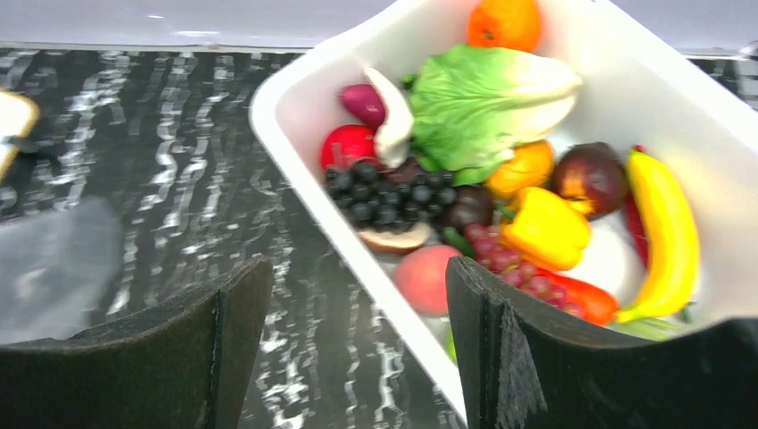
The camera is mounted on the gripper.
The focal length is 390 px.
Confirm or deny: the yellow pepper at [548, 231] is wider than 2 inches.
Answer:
Yes
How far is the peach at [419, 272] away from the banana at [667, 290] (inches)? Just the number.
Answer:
8.9
